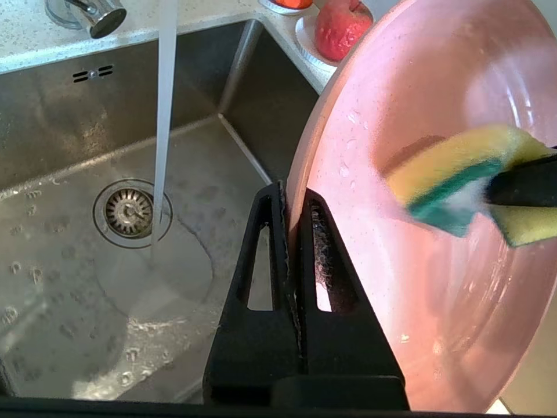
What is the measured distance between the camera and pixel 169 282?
1.686 ft

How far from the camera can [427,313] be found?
21.0cm

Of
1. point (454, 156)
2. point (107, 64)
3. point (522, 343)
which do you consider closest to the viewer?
point (454, 156)

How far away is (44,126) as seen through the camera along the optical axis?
0.45 meters

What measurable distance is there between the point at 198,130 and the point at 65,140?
225 millimetres

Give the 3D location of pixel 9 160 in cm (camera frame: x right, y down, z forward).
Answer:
(-34.3, -6.2, 44.9)

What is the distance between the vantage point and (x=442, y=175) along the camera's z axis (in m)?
0.17

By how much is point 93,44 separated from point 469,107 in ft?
1.30

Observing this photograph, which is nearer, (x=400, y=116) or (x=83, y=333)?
(x=400, y=116)

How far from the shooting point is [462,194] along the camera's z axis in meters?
0.18

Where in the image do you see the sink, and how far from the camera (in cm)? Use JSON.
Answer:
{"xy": [50, 244], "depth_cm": 47.4}

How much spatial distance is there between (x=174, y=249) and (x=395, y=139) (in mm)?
426

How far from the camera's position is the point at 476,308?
225 mm

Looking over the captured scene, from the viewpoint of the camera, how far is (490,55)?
0.627 ft

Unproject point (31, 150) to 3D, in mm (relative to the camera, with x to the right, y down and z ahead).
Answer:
(-321, -77, 460)

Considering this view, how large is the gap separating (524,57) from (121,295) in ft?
1.56

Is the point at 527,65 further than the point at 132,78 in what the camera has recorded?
No

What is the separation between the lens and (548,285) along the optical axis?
0.22 meters
